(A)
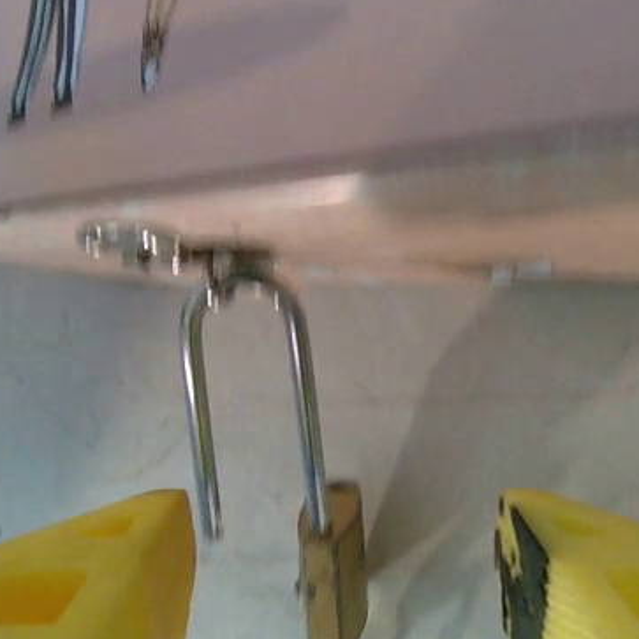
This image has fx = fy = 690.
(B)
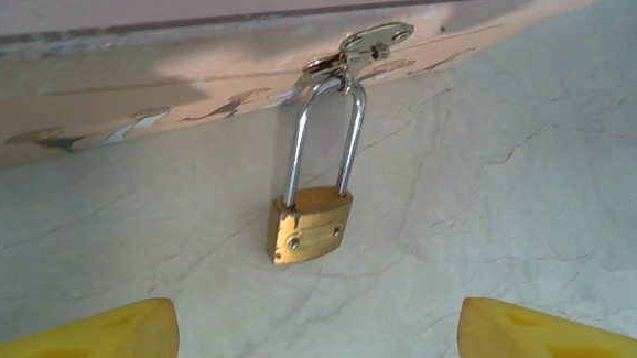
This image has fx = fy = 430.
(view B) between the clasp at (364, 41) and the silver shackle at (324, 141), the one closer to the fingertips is the clasp.
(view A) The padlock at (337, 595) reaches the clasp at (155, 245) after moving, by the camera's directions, 28 mm left, 70 mm up and 32 mm back.
